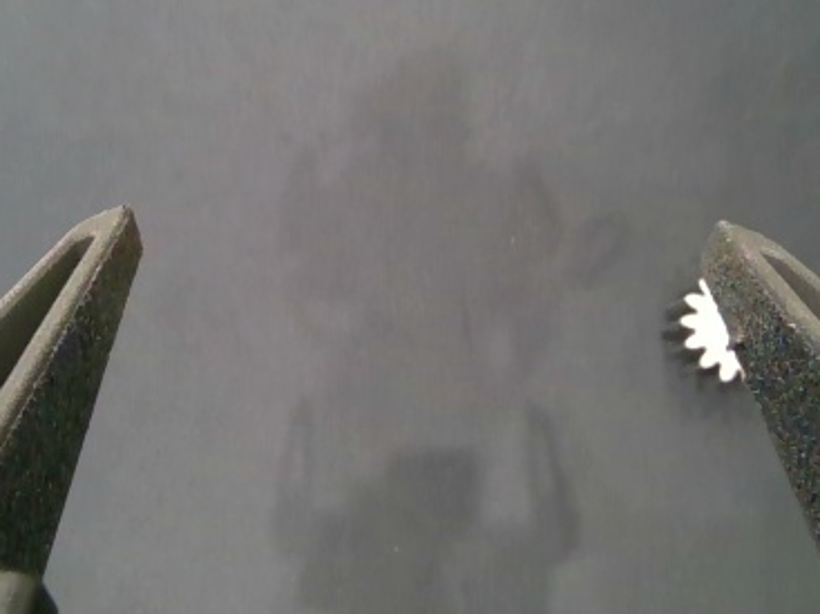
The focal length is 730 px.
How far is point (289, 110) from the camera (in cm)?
38.4
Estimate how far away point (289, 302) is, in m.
0.361
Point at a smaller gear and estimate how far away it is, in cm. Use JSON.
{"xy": [707, 340], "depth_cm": 32.9}
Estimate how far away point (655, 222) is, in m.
0.353
